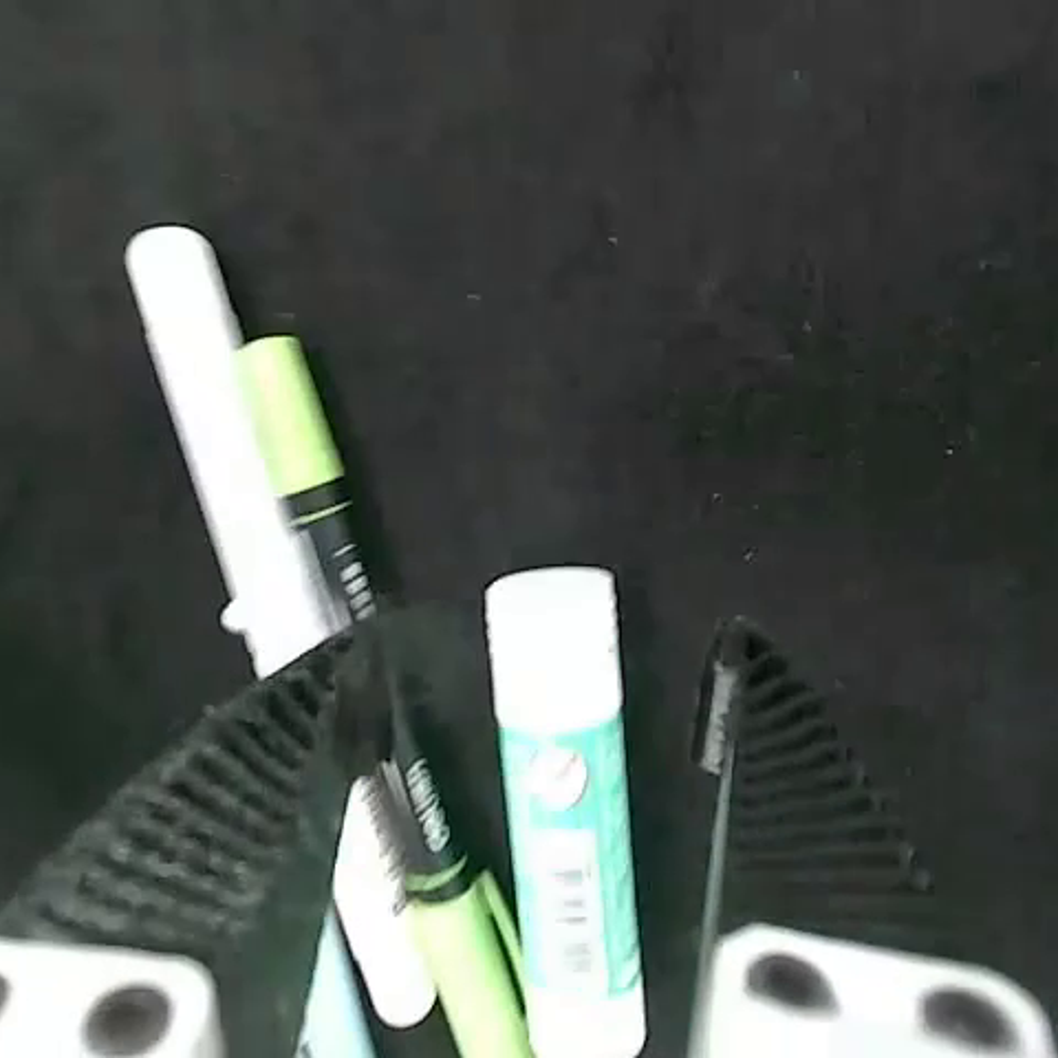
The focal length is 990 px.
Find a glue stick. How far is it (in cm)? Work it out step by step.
Position in the image: (556, 838)
Edges: (508, 818), (629, 809)
Apparent size = sqrt((629 - 508)^2 + (818 - 809)^2) = 121 px
True size ≈ 1.9 cm
Depth = focal length * true size / apparent size = 990 * 1.9 / 121 = 15.5 cm
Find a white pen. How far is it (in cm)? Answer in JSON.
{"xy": [223, 474], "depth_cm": 16.2}
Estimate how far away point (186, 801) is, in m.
0.098
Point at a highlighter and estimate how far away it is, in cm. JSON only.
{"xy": [287, 428], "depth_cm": 16.2}
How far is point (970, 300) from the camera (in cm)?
15.9
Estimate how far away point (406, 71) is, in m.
0.161
